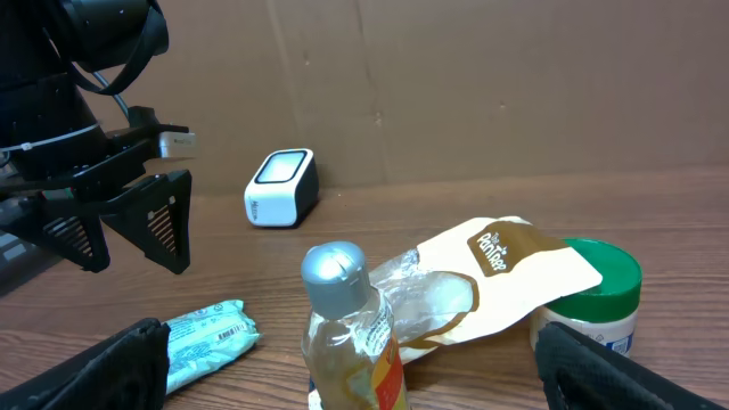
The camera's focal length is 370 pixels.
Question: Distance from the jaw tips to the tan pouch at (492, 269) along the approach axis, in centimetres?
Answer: 17 centimetres

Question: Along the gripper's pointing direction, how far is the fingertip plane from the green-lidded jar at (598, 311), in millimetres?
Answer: 109 millimetres

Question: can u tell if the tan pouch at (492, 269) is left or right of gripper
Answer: Right

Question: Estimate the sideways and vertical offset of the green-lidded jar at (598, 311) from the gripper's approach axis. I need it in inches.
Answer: Right by 6 inches, down by 3 inches

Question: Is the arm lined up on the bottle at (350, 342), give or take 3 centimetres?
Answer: Nope

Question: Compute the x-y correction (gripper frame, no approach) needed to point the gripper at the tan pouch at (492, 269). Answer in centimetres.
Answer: Right by 10 centimetres, down by 9 centimetres

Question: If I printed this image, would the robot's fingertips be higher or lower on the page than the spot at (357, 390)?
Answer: Higher

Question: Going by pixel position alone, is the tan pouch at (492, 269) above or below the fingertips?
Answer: Above

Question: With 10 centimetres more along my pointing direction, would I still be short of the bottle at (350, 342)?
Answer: Nope

